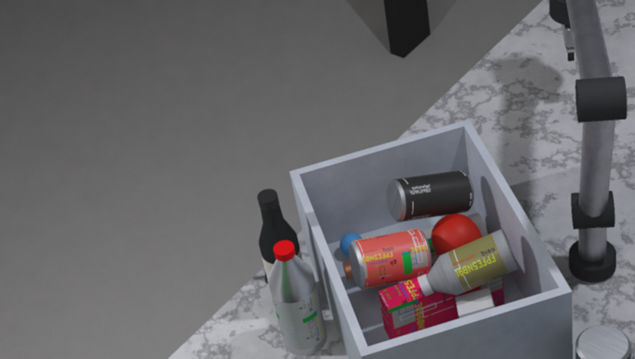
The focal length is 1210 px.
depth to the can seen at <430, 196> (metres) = 1.8
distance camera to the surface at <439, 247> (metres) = 1.8
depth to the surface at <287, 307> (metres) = 1.8
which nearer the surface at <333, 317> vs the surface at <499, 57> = surface at <333, 317>
